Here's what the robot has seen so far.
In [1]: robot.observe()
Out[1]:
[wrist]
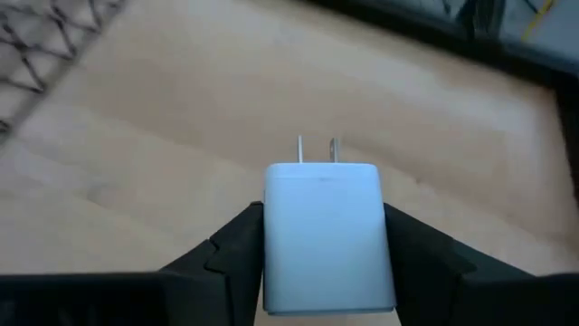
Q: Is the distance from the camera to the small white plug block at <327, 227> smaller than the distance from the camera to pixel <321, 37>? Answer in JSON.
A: {"answer": true}
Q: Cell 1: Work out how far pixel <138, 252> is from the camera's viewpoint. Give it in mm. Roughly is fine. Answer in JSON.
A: {"answer_mm": 132}
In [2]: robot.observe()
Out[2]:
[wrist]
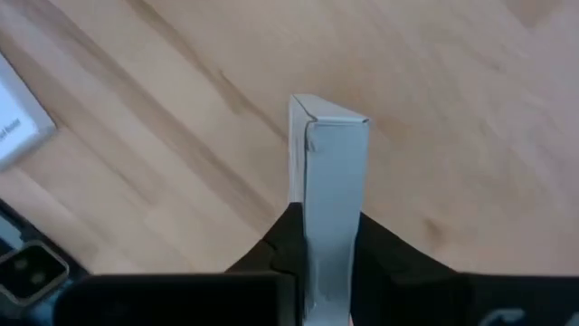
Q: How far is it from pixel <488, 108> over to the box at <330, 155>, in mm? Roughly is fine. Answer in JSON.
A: {"answer_mm": 152}
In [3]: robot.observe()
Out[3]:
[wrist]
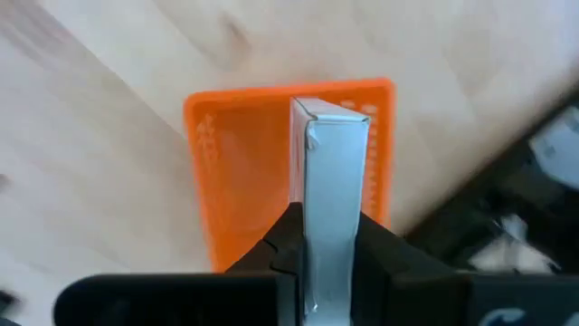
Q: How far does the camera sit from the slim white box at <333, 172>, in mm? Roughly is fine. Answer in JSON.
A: {"answer_mm": 72}
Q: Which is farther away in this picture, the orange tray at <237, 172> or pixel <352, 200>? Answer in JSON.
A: {"answer": "orange tray at <237, 172>"}
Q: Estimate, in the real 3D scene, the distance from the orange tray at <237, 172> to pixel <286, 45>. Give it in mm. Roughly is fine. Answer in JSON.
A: {"answer_mm": 92}
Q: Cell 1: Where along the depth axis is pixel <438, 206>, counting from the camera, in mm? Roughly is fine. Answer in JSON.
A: {"answer_mm": 169}
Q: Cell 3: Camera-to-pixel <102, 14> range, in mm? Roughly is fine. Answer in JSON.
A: {"answer_mm": 162}
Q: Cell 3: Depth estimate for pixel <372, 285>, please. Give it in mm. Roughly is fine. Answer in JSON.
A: {"answer_mm": 65}
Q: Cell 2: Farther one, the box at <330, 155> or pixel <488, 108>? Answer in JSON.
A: {"answer": "pixel <488, 108>"}
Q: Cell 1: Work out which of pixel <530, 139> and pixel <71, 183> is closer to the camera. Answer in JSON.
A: {"answer": "pixel <71, 183>"}
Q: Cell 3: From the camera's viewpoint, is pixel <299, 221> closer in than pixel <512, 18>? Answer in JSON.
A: {"answer": true}
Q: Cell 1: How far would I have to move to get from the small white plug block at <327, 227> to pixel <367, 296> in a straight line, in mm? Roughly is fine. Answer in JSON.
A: {"answer_mm": 22}
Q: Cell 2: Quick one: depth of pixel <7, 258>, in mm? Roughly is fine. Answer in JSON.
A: {"answer_mm": 240}
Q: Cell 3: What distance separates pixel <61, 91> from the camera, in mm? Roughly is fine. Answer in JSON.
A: {"answer_mm": 169}
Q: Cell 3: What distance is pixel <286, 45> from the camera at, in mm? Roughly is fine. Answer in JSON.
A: {"answer_mm": 195}
